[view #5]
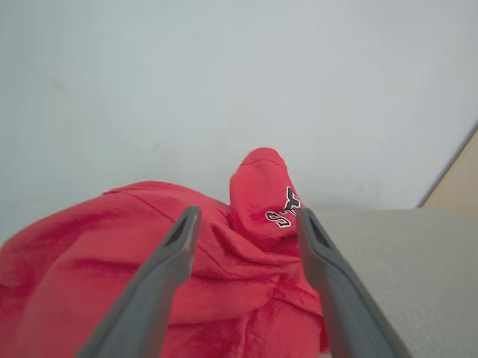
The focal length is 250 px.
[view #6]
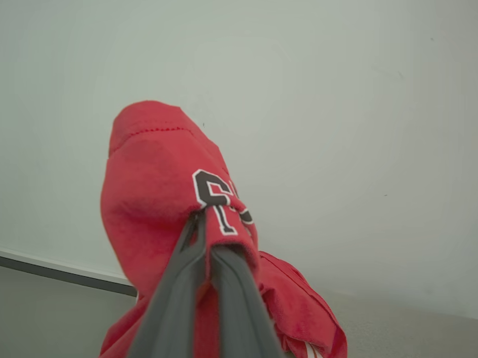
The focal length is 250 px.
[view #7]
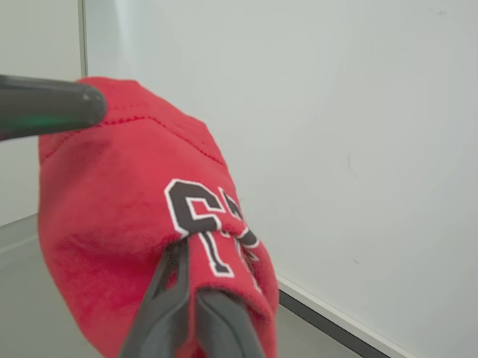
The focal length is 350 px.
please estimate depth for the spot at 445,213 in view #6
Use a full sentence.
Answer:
The z-distance from the camera to the spot at 445,213 in view #6 is 0.728 m.
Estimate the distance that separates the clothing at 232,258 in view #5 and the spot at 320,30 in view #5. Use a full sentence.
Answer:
The vector from the clothing at 232,258 in view #5 to the spot at 320,30 in view #5 has a length of 0.519 m.
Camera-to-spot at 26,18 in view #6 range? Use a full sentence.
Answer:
The estimated depth of the spot at 26,18 in view #6 from the camera is 0.534 m.
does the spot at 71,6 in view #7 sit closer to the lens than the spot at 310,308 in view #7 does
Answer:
No
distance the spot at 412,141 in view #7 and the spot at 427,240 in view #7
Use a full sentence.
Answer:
In the real scene, the spot at 412,141 in view #7 and the spot at 427,240 in view #7 are separated by 0.129 m, point to point.
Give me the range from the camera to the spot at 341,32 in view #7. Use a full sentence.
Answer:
The estimated depth of the spot at 341,32 in view #7 from the camera is 0.478 m.
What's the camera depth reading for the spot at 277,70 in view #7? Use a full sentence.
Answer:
Measured from the camera, the spot at 277,70 in view #7 is 0.542 m away.
